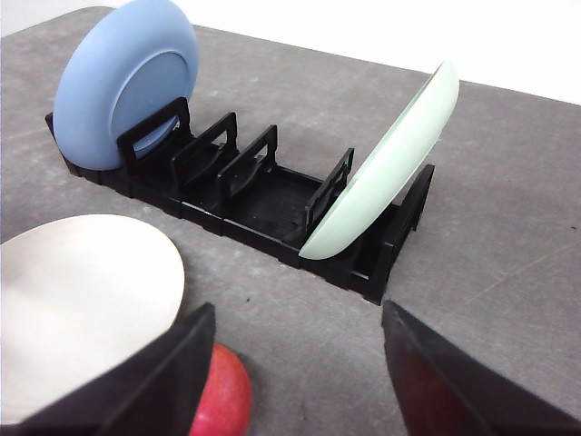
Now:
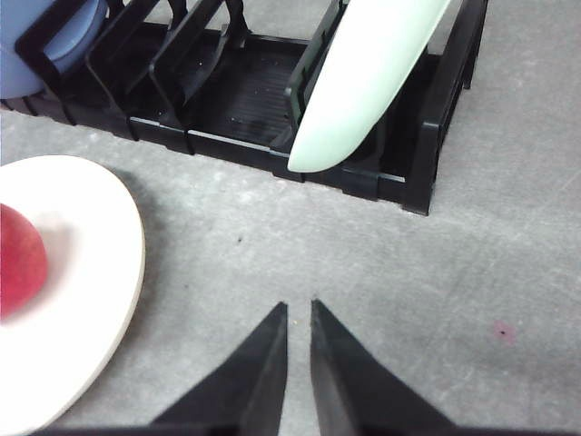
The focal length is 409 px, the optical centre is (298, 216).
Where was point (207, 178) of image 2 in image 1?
[229, 254]
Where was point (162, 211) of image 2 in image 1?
[192, 270]
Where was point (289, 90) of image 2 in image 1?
[307, 207]
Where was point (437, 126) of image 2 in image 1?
[392, 246]
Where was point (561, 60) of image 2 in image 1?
[474, 224]
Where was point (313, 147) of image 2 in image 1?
[321, 242]
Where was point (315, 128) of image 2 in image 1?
[326, 231]
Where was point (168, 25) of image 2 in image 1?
[219, 147]
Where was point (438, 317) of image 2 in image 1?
[378, 372]
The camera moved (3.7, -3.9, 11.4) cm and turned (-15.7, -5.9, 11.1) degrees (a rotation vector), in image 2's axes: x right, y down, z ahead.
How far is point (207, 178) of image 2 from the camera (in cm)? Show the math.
Same point in image 1: (229, 254)
Lens distortion: small
With the camera's turn undone = (229, 254) rotated by (15.7, 5.9, -11.1) degrees = (269, 150)
Disparity in x = 269 − 207 = 62 px
Pixels from centre = 269 − 298 = -29 px
Depth = (focal length × move right − pixels from centre × move ahead) / disparity = (409 × 3.7 − (-29) × 11.4) / 62 = (1513.3 − (-330.6)) / 62 = 1843.9 / 62 = 29.7 cm
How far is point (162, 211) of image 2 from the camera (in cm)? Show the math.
Same point in image 1: (192, 270)
Lens distortion: small
With the camera's turn undone = (192, 270) rotated by (15.7, 5.9, -11.1) degrees = (238, 173)
Disparity in x = 238 − 162 = 76 px
Pixels from centre = 238 − 298 = -60 px
Depth = (focal length × move right − pixels from centre × move ahead) / disparity = (409 × 3.7 − (-60) × 11.4) / 76 = (1513.3 − (-684)) / 76 = 2197.3 / 76 = 28.9 cm
